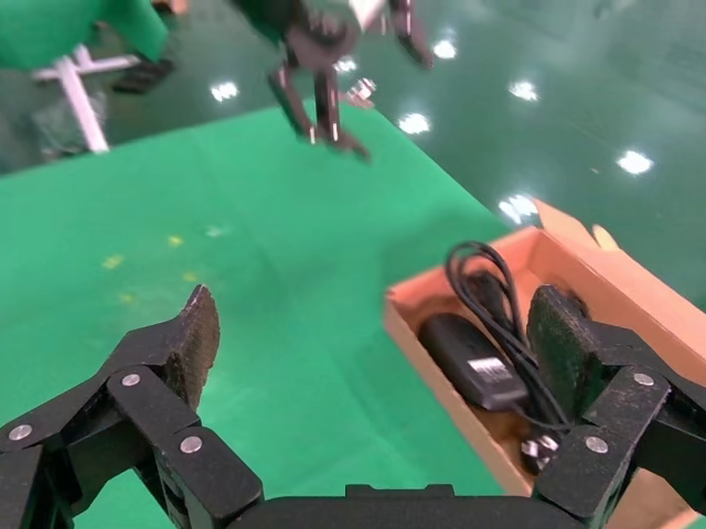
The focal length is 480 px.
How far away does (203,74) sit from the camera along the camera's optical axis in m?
2.559

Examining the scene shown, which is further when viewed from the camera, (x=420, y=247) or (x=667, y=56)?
(x=667, y=56)

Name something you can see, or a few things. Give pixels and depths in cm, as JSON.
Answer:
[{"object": "box", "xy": [450, 398], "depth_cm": 37.4}]

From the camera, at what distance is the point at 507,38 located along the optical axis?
2.645 m

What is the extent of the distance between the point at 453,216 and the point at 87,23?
4.937ft

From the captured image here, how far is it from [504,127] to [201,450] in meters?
2.219

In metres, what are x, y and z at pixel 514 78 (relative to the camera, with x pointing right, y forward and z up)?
(0.798, 2.403, 0.920)

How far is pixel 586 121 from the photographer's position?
7.108 ft

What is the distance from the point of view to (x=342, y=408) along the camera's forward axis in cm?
39.0

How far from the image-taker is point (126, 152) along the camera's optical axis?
64.2cm

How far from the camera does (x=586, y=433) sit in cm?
8.3

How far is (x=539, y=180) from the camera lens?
184.3 cm

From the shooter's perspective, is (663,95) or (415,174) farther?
(663,95)

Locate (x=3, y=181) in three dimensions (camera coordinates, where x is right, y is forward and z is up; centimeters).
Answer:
(-43.9, 58.8, 10.5)

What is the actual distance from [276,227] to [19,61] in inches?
56.59

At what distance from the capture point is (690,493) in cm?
9.5

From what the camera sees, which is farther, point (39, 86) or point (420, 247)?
point (39, 86)

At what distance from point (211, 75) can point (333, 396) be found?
253.3 cm
